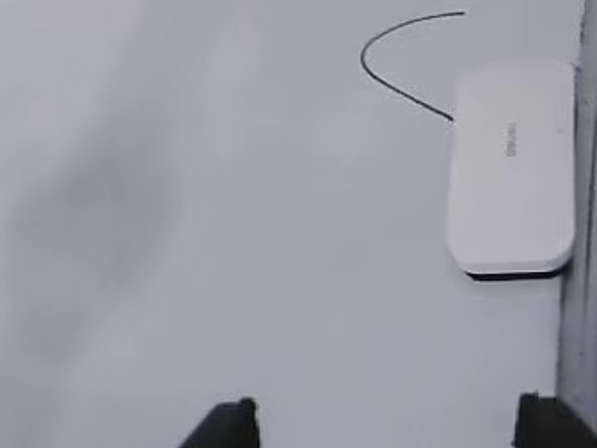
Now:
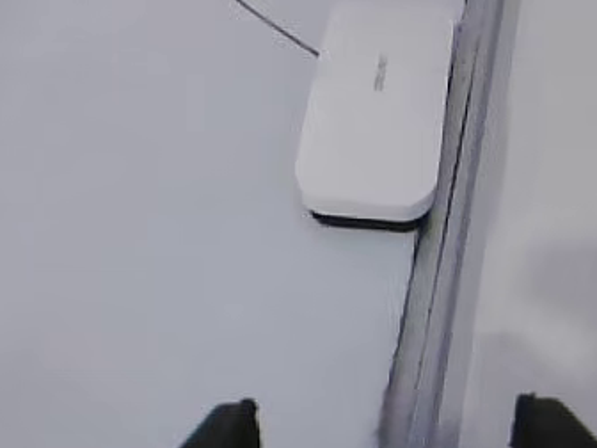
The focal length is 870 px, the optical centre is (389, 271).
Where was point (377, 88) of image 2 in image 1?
[509, 154]
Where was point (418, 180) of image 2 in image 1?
[556, 234]
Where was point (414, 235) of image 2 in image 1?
[559, 280]
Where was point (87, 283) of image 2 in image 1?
[290, 356]
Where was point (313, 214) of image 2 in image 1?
[466, 273]
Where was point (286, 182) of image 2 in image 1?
[440, 244]
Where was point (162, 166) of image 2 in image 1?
[334, 243]
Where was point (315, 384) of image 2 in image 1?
[488, 428]
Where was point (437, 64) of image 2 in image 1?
[561, 120]
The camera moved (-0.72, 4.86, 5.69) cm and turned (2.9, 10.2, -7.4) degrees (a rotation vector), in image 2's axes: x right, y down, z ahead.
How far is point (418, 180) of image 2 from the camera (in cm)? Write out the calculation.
Match in image 1: (556, 234)
Lens distortion: small
With the camera's turn undone = (556, 234) rotated by (-2.9, -10.2, 7.4) degrees = (400, 290)
Parallax in y = 290 - 180 = 110 px
Pixels from centre = 290 - 271 = 19 px
Depth = (focal length * move down - pixels from centre * move ahead) / parallax = (870 * 4.86 - 19 * 5.69) / 110 = (4228.2 - 108.11) / 110 = 4120.09 / 110 = 37.5 cm
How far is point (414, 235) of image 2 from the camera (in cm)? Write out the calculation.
Match in image 1: (559, 280)
Lens distortion: small
With the camera's turn undone = (559, 280) rotated by (-2.9, -10.2, 7.4) degrees = (397, 335)
Parallax in y = 335 - 235 = 100 px
Pixels from centre = 335 - 271 = 64 px
Depth = (focal length * move down - pixels from centre * move ahead) / parallax = (870 * 4.86 - 64 * 5.69) / 100 = (4228.2 - 364.16) / 100 = 3864.04 / 100 = 38.6 cm
